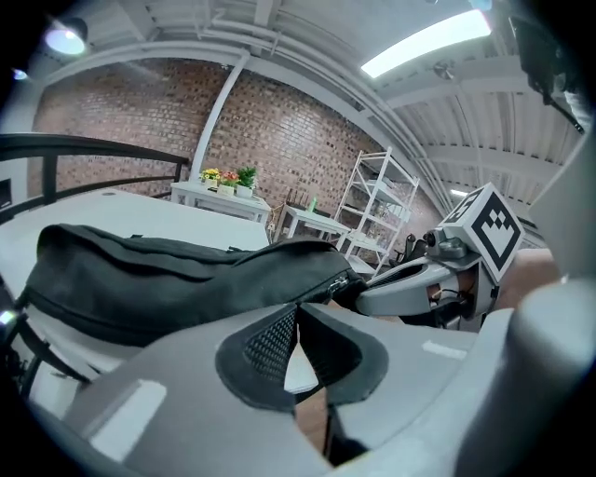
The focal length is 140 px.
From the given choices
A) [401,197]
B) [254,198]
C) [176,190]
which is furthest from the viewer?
[401,197]

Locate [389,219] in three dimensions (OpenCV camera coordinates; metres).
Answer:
(2.107, -0.365, 2.857)

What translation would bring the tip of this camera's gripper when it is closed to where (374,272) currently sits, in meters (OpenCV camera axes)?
(1.403, 0.626, 2.215)

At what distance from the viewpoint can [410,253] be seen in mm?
2224

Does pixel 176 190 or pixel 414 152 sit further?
pixel 414 152

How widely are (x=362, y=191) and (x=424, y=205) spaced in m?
2.65

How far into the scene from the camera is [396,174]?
185.2cm

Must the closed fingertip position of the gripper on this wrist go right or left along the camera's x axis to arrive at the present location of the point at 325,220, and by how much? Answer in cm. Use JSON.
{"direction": "right", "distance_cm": 35.6}

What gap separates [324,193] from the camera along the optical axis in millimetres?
2123

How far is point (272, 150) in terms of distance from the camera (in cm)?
166.8

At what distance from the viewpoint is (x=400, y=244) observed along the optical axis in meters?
3.38

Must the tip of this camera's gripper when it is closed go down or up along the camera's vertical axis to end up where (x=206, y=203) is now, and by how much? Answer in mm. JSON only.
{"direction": "up", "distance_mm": 310}

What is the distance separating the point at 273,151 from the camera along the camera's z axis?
5.499ft

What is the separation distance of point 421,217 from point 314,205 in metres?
3.70

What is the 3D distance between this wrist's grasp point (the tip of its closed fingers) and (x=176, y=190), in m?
1.22

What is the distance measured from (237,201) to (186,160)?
3.852ft

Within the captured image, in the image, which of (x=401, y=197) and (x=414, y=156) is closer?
(x=414, y=156)

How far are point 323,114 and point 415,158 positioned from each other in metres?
2.10

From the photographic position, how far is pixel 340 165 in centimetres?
202.8

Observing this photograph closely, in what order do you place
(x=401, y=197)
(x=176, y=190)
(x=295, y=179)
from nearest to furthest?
(x=176, y=190) < (x=295, y=179) < (x=401, y=197)

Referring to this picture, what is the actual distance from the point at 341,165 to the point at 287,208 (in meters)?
1.13

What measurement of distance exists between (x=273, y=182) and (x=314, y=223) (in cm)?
81.7

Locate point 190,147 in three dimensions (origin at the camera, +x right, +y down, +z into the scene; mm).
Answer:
(-1329, -1092, 1322)

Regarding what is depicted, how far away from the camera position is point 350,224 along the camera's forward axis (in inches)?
98.10

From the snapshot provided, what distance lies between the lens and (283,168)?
1803 millimetres

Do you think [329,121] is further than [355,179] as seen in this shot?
No

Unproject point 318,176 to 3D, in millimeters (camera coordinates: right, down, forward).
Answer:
(308, -882, 1995)
